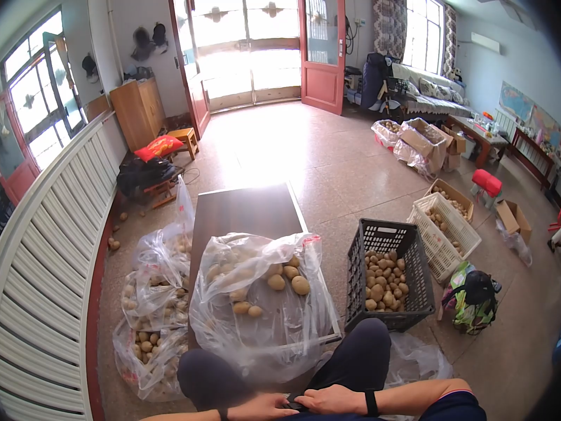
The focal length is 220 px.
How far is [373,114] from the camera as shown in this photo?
7.917 ft

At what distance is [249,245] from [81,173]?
109.6 cm

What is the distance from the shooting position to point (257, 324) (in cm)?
66.7

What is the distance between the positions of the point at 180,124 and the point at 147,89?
2.607ft

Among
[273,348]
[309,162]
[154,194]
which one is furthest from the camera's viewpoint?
[309,162]

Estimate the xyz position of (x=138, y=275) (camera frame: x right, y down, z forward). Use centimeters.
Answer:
(-73.6, 33.8, 91.0)

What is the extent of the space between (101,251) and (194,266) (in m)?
0.813

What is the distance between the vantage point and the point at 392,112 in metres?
2.256

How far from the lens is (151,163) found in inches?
51.52

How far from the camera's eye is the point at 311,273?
2.384 ft

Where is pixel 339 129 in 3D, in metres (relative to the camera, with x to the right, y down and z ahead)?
(0.661, -0.893, 2.202)

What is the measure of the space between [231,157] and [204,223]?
1.018 meters

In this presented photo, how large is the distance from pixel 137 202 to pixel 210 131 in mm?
1294

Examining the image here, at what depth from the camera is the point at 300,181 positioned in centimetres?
160.1

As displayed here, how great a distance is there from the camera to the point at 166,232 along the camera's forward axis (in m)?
0.995

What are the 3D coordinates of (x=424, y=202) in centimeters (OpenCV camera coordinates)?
(90.7, -5.3, 113.5)

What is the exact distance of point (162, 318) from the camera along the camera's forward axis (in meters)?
0.784

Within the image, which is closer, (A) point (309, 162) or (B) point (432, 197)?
(B) point (432, 197)

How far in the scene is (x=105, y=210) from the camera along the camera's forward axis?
1085 millimetres

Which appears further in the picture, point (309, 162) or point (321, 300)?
point (309, 162)

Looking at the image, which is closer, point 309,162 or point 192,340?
point 192,340

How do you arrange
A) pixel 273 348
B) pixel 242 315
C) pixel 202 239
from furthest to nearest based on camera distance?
1. pixel 202 239
2. pixel 242 315
3. pixel 273 348

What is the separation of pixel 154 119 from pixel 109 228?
1.142 meters
